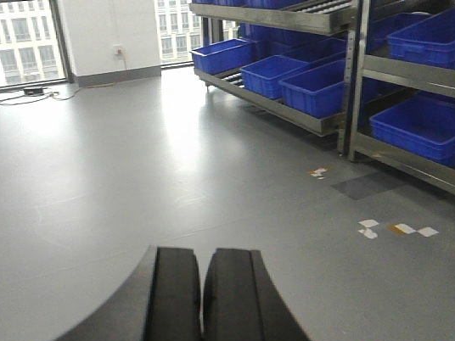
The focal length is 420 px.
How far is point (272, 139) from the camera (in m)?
2.597
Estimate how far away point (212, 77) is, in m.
3.321
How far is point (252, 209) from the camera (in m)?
1.878
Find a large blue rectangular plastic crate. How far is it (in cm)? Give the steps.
Location: (230, 54)
Endpoints: (195, 64), (253, 48)
Span in the image = √((253 − 195)² + (64 − 48)²) = 60 px
Real span ≈ 48.7 cm
Depth = focal length × real span / span in the image = 420 × 48.7 / 60 = 340.9 cm
